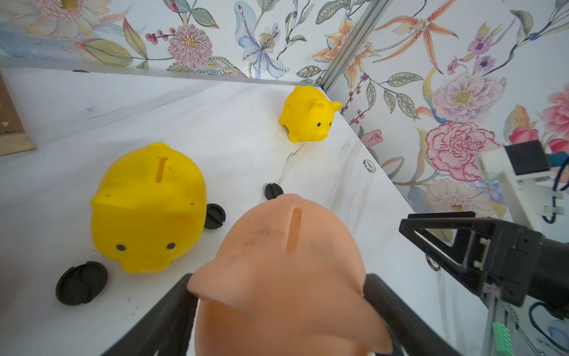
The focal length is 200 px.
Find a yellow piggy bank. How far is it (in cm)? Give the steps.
Location: (307, 117)
Edges: (284, 105), (330, 127)
Size in the image = √((330 - 284)² + (127 - 105)²) = 51 px
Real size ≈ 10.6 cm
Distance from the camera = focal length · real size / size in the image = 200 · 10.6 / 51 = 41.6 cm
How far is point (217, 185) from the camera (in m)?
0.315
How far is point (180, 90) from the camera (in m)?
0.382
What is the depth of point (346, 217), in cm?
40.9
